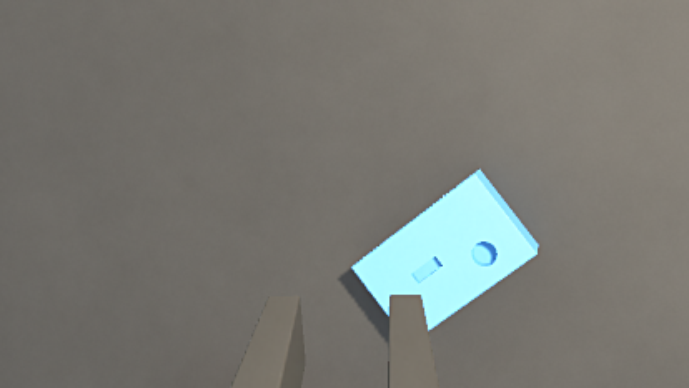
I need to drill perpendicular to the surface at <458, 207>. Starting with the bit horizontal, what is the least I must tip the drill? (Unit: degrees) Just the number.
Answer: 90
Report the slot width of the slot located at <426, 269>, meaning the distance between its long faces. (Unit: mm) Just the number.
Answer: 5
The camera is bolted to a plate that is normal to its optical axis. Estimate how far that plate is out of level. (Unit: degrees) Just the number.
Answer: 18
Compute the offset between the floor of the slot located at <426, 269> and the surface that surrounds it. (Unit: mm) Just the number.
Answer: 3
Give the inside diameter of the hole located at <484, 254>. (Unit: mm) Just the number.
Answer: 9
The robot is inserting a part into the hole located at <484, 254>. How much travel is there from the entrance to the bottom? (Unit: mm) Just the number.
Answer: 5
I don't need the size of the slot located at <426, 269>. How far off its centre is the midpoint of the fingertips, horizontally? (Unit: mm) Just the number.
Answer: 26
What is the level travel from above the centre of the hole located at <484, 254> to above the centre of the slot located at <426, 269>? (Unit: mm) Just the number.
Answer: 23
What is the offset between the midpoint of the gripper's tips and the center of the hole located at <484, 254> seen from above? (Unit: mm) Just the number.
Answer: 19
